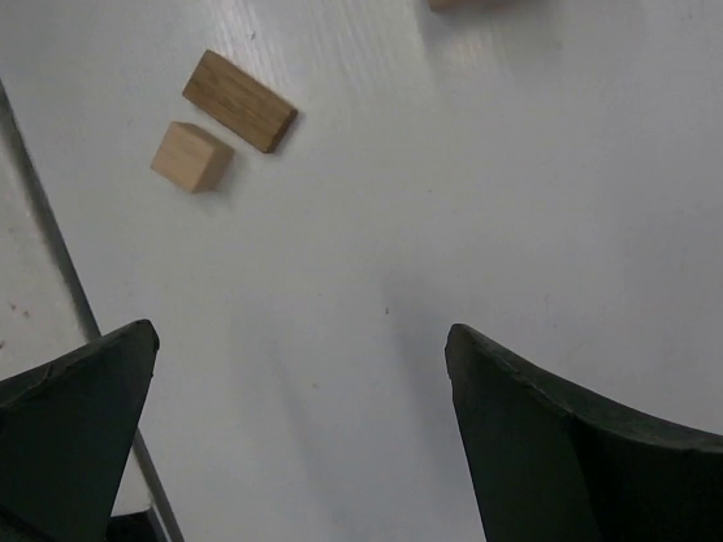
Give me the depth of the block at (221, 90). A rough figure will do.
=> 11 inches
Figure out whether the block at (221, 90) lies left or right of the hand.
=> Left
